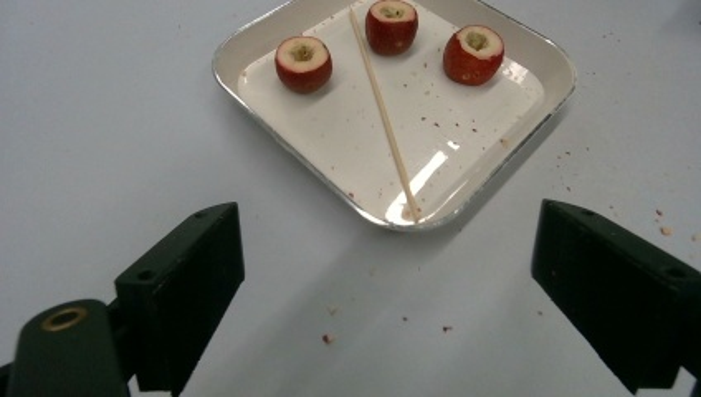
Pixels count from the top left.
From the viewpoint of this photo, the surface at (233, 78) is 19 centimetres away.
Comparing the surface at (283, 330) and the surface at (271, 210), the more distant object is the surface at (271, 210).
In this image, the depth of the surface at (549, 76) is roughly 20 centimetres.
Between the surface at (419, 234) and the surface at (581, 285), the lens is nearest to the surface at (581, 285).
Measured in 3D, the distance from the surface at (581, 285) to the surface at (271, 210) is 12 centimetres.
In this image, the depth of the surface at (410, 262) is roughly 15 centimetres.
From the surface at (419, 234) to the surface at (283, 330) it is 7 centimetres.
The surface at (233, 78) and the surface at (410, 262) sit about 13 centimetres from each other.
